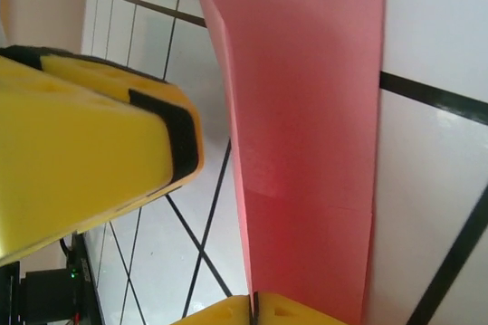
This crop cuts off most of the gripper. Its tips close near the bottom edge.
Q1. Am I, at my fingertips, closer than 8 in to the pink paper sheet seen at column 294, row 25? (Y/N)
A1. Y

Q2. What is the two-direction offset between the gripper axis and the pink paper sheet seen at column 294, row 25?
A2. 0.5 in to the right, 2.6 in up

